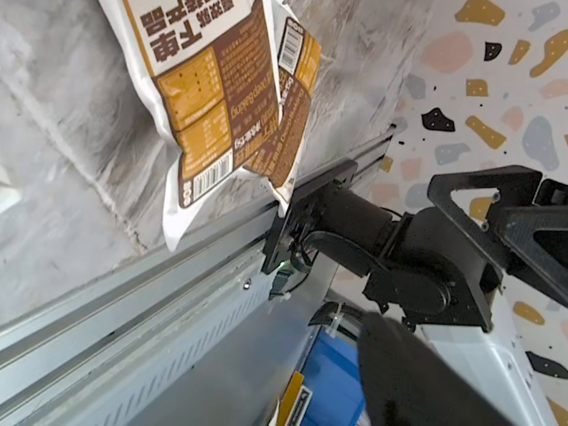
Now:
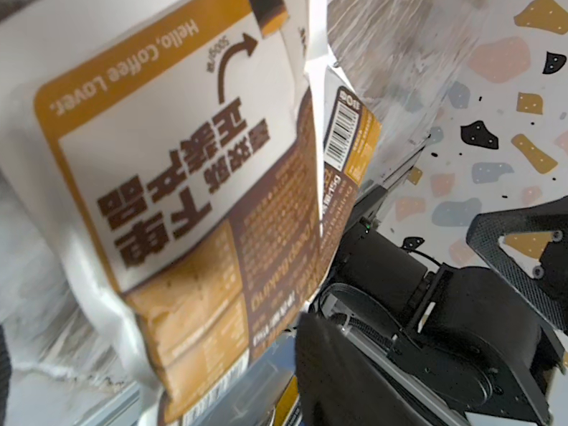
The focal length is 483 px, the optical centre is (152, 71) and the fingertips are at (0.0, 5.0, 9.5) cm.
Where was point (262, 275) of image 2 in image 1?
[236, 95]
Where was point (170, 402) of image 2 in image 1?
[185, 161]
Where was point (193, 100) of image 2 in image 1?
out of view
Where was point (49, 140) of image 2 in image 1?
out of view
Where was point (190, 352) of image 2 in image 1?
[195, 124]
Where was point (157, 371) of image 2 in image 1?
[176, 135]
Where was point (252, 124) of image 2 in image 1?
out of view
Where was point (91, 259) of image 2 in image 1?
[136, 54]
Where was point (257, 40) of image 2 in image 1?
out of view
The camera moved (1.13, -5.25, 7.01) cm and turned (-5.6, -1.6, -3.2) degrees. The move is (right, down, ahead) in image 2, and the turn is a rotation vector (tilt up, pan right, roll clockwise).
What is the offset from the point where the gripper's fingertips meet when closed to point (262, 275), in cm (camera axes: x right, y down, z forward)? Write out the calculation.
In image 1: (236, 95)
Lens distortion: small
Corrected for the turn = (236, 95) rotated by (5.6, 1.6, 3.2) degrees = (250, 53)
Disparity in y = 53 − 275 = -222 px
Pixels from centre = 53 − 71 = -18 px
Depth = (focal length × move down − pixels from centre × move ahead) / disparity = (483 × (-5.25) − (-18) × 7.01) / (-222) = (-2535.75 − (-126.18)) / (-222) = -2409.57 / (-222) = 10.9 cm
Right of the camera ≈ 2.5 cm
Down from the camera ≈ 4.3 cm
From the fingertips = (right, down, depth) − fingertips = (2.5, 4.3, 10.9) − (0.0, 5.0, 9.5) = (2.5, -0.7, 1.4) cm
If I closed now, would that point be between the fingertips? no
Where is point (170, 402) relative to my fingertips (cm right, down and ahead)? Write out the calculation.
In image 1: (185, 161)
Lens distortion: small
Corrected for the turn = (185, 161) rotated by (5.6, 1.6, 3.2) degrees = (194, 115)
Disparity in y = 115 − 402 = -287 px
Pixels from centre = 115 − 71 = 44 px
Depth = (focal length × move down − pixels from centre × move ahead) / disparity = (483 × (-5.25) − 44 × 7.01) / (-287) = (-2535.75 − 308.44) / (-287) = -2844.19 / (-287) = 9.9 cm
Right of the camera ≈ 0.4 cm
Down from the camera ≈ 6.4 cm
From the fingertips = (right, down, depth) − fingertips = (0.4, 6.4, 9.9) − (0.0, 5.0, 9.5) = (0.4, 1.4, 0.4) cm
If I closed now, would that point be between the fingertips? maybe
